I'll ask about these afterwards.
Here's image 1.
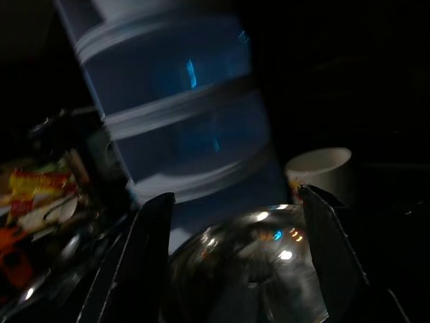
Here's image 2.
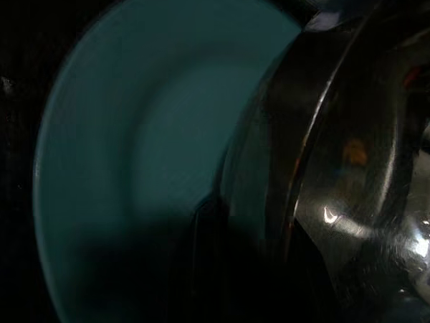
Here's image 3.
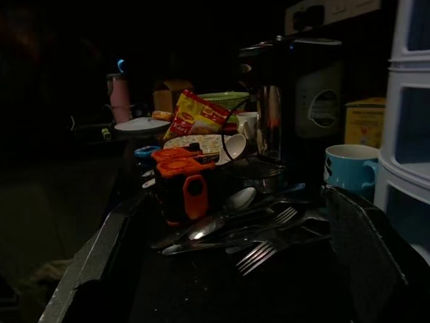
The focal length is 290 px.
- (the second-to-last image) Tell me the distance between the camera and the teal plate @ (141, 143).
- 0.114 meters
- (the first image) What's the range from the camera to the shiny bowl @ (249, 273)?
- 0.319 meters
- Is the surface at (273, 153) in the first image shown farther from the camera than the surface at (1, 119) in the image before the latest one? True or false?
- True
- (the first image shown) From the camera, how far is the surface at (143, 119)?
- 0.437 meters
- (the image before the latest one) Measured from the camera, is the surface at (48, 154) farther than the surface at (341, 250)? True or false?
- False
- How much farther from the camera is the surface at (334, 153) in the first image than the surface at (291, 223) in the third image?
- 0.113 meters
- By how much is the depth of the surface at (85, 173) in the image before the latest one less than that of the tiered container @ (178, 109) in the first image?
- 0.335 meters
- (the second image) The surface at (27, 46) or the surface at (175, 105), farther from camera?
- The surface at (175, 105)
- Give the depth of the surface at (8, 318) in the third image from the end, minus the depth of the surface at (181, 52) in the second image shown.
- 0.363 meters
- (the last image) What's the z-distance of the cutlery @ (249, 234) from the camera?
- 0.360 meters
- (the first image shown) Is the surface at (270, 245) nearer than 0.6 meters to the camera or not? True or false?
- True
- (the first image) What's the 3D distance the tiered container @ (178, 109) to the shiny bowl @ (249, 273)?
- 0.246 meters
